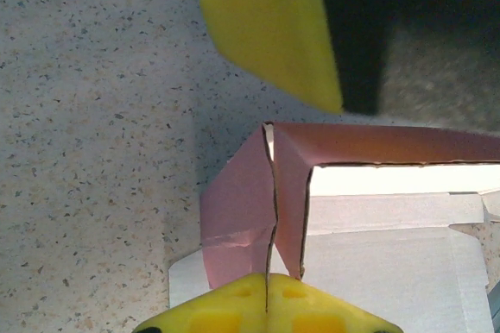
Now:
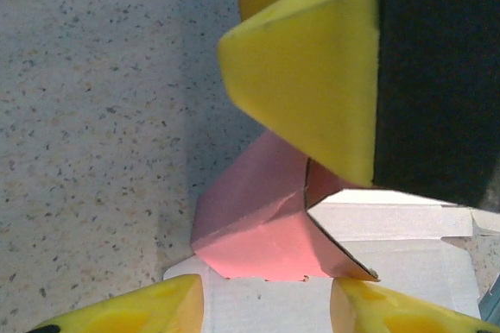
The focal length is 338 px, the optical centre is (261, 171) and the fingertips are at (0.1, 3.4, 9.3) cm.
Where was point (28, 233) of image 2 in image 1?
[51, 231]
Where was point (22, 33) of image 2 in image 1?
[37, 49]
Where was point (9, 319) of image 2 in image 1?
[39, 305]
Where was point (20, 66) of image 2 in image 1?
[37, 81]
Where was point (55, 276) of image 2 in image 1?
[76, 268]
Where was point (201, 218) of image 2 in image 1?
[203, 217]
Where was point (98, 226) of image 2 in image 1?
[110, 224]
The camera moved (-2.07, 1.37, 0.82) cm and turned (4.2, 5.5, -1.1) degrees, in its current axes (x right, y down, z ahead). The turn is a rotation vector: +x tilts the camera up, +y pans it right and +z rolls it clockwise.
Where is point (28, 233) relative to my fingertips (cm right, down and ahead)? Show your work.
Same point in image 1: (51, 231)
Lens distortion: small
Corrected for the turn = (51, 231) rotated by (-4.2, -5.5, 1.1) degrees = (-2, 257)
Parallax in x = -2 − 28 = -30 px
Pixels from centre = -2 − 261 = -263 px
Depth = (focal length × move right − pixels from centre × move ahead) ÷ parallax = (338 × (-2.07) − (-263) × 0.82) ÷ (-30) = (-699.66 − (-215.66)) ÷ (-30) = -484 ÷ (-30) = 16.1 cm
Right of the camera ≈ -11.3 cm
Down from the camera ≈ 3.0 cm
From the fingertips = (right, down, depth) − fingertips = (-11.3, 3.0, 16.1) − (0.1, 3.4, 9.3) = (-11.4, -0.4, 6.8) cm
Would closing now pinch that exact spot? no
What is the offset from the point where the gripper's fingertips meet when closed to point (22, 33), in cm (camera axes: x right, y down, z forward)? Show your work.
Same point in image 1: (37, 49)
Lens distortion: small
Corrected for the turn = (37, 49) rotated by (-4.2, -5.5, 1.1) degrees = (-4, 64)
Parallax in y = 64 − 33 = 31 px
Pixels from centre = 64 − 171 = -107 px
Depth = (focal length × move down − pixels from centre × move ahead) ÷ parallax = (338 × 1.37 − (-107) × 0.82) ÷ 31 = (463.06 − (-87.74)) ÷ 31 = 550.8 ÷ 31 = 17.8 cm
Right of the camera ≈ -12.8 cm
Down from the camera ≈ -7.4 cm
From the fingertips = (right, down, depth) − fingertips = (-12.8, -7.4, 17.8) − (0.1, 3.4, 9.3) = (-12.9, -10.8, 8.5) cm
Would closing now pinch that exact spot? no
